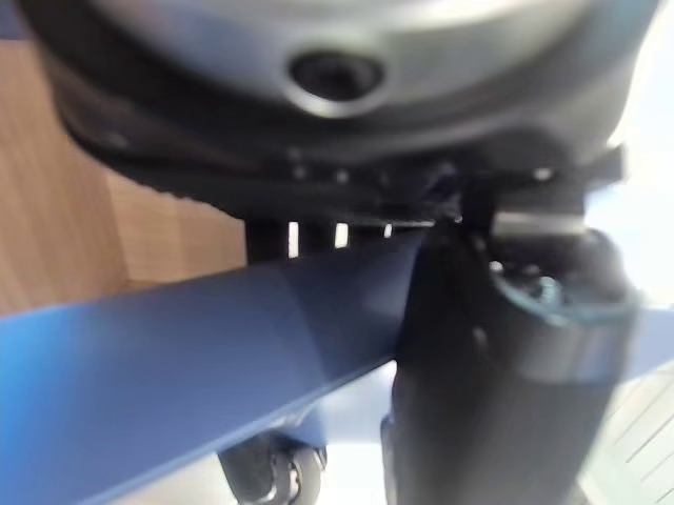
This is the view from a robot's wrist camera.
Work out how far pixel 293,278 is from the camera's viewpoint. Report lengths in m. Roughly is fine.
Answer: About 0.09 metres.
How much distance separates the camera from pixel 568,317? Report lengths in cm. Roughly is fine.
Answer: The depth is 4 centimetres.
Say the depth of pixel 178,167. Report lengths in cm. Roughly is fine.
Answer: 5 centimetres from the camera.
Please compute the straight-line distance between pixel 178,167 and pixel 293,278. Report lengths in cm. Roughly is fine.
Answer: Best guess: 4 centimetres.
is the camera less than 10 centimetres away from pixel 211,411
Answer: Yes
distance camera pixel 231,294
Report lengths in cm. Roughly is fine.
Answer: Pixel 231,294 sits about 8 centimetres away.
